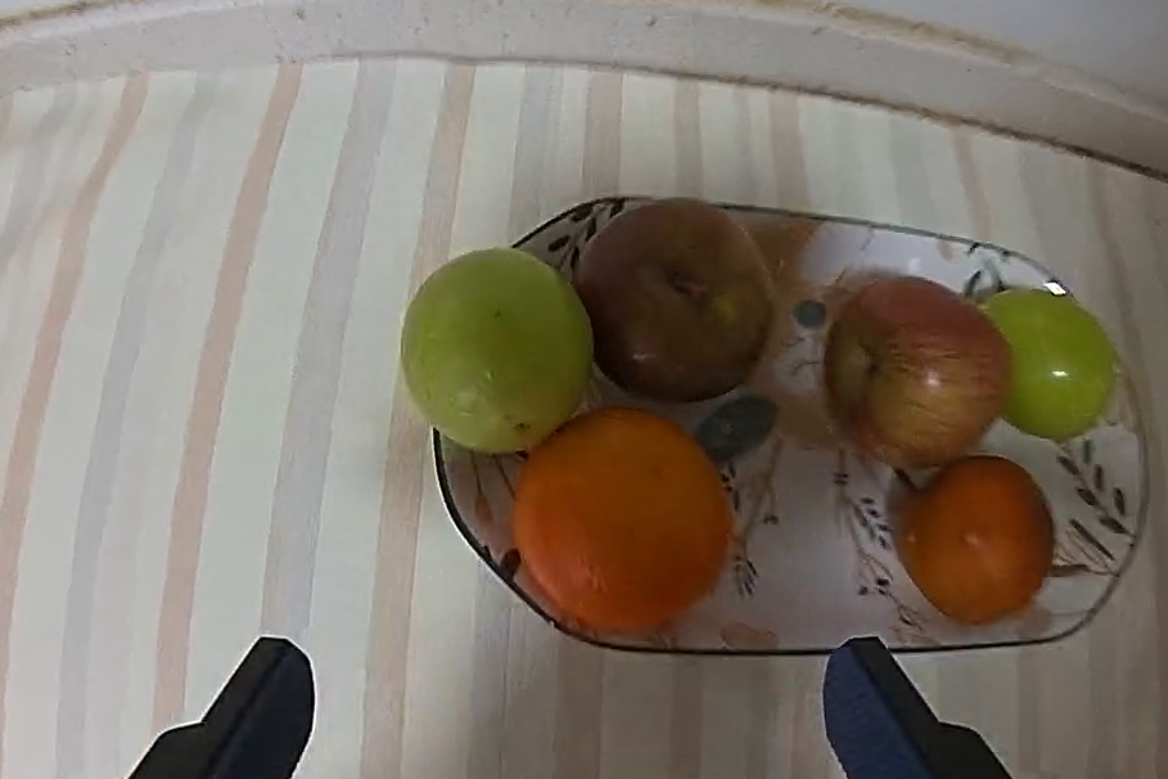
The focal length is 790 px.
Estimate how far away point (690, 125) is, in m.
0.324
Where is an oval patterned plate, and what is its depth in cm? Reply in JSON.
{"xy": [812, 577], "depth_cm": 26.0}
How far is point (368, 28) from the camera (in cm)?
30.6
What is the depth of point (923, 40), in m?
0.299
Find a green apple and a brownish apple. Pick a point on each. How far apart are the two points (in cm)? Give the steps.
Green apple: pixel (497, 340), depth ≈ 20.7 cm
Brownish apple: pixel (676, 287), depth ≈ 22.7 cm
Offset in the image plane ≈ 5.3 cm
Depth offset = 22.7 - 20.7 = 2.0 cm
Distance = √(offset in the image plane² + depth offset²) = √(5.3² + 2.0²) = 5.7 cm
